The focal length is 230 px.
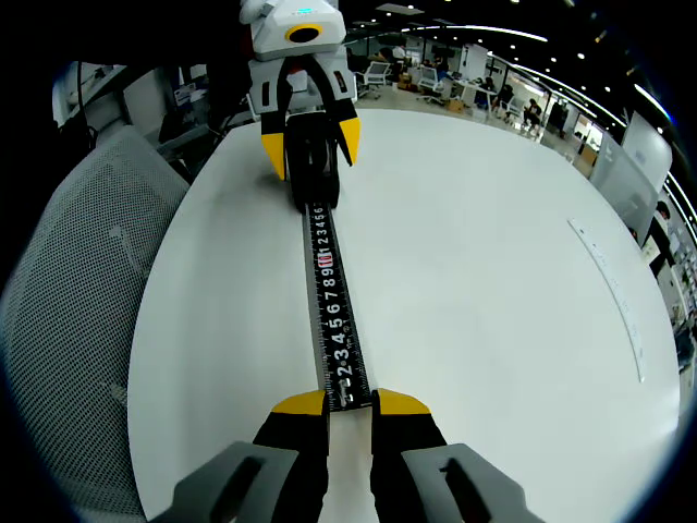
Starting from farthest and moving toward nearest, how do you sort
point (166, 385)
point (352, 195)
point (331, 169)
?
point (352, 195) → point (331, 169) → point (166, 385)

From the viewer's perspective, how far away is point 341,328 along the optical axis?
140 mm

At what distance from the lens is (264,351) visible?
0.463 ft

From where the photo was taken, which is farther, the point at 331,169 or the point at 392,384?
the point at 331,169

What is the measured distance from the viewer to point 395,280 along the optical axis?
17.3 centimetres

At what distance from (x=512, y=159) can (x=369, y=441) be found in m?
0.508

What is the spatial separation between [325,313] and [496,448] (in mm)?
155

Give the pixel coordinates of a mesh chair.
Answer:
(76,316)

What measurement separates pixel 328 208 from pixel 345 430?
180 mm

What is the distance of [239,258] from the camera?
0.603 ft

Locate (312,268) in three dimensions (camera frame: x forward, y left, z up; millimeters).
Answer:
(171, 30, 6)

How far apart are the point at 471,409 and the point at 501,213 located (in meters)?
0.223

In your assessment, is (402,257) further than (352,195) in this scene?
No

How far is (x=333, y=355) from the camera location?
129mm

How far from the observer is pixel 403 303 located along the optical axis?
16.3 centimetres

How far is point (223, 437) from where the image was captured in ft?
0.344

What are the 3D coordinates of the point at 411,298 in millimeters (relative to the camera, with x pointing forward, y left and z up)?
(165, -44, -15)

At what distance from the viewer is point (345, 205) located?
0.221 meters
